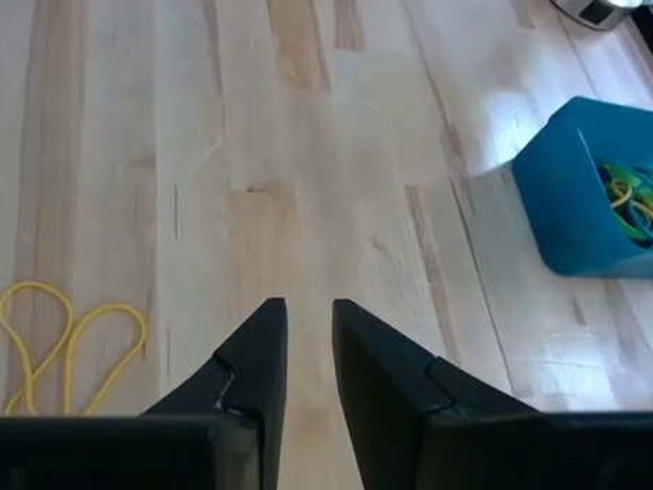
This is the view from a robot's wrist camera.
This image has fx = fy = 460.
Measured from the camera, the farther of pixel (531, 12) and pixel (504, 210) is pixel (531, 12).
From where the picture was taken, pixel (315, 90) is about 35 centimeters away.
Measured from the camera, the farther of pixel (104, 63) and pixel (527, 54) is pixel (527, 54).
